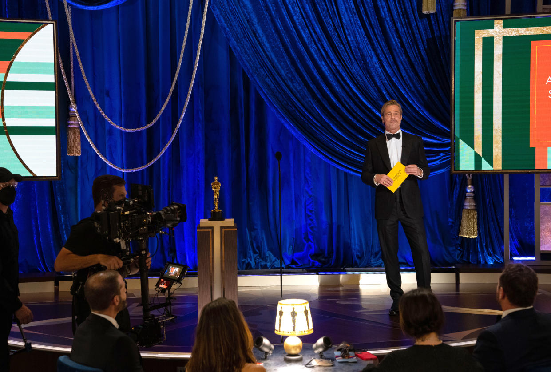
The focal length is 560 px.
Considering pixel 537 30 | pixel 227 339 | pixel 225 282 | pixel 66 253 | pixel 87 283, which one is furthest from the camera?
pixel 537 30

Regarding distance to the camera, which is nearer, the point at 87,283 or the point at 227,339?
the point at 227,339

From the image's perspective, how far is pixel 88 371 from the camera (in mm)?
1944

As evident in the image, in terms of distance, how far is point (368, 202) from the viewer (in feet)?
18.9

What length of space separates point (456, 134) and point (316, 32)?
1.66 meters

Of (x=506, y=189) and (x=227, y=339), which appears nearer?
(x=227, y=339)

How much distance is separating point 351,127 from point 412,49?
965mm

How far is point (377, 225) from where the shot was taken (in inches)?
168

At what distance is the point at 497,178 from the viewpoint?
18.6ft

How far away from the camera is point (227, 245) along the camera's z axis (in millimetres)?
4035

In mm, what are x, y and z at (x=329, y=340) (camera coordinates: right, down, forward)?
(285, 810, 2928)

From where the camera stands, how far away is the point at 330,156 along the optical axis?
5492mm

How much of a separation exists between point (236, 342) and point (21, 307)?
1.60 meters

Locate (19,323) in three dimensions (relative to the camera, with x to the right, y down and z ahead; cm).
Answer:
(-141, 76, 308)

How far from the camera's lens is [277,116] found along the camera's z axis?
5535 mm

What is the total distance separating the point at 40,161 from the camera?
5023 mm

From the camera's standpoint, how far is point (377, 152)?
14.1ft

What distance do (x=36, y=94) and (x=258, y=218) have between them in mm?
2397

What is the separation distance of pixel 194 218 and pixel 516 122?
126 inches

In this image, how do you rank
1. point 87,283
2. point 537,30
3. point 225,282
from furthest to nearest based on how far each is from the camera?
point 537,30
point 225,282
point 87,283

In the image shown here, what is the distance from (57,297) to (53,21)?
2465 millimetres

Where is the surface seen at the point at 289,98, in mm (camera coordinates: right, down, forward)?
(135, -862, 5480)

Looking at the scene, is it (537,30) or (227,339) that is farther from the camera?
(537,30)
